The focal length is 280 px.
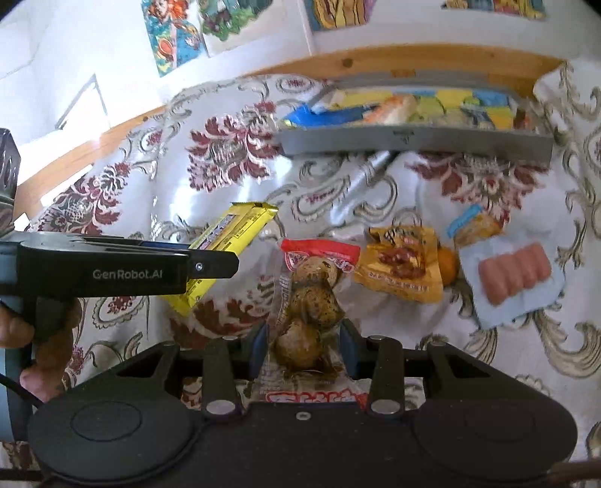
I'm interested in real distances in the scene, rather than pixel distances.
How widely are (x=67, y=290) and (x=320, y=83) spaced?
0.537m

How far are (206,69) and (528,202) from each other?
821 millimetres

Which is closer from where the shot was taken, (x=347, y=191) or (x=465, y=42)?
(x=347, y=191)

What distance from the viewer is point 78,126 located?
2.897 ft

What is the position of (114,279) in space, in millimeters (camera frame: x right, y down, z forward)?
(-75, 8, 93)

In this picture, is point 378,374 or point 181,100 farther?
point 181,100

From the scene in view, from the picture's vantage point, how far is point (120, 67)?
728mm

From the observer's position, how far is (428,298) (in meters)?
0.180

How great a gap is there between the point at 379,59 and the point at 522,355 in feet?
1.728

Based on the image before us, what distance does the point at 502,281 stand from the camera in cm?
16.6

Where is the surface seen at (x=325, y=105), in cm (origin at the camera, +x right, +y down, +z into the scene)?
(3.8, -27.4, 44.8)

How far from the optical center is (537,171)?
208 millimetres

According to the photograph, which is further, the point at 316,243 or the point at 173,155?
the point at 173,155

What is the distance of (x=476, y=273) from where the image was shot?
18.4cm

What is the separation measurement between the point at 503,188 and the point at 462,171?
0.050 metres

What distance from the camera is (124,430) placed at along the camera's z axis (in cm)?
4.1

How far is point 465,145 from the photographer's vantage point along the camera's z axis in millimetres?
253

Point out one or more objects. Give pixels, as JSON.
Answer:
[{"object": "white wall", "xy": [94, 45]}]
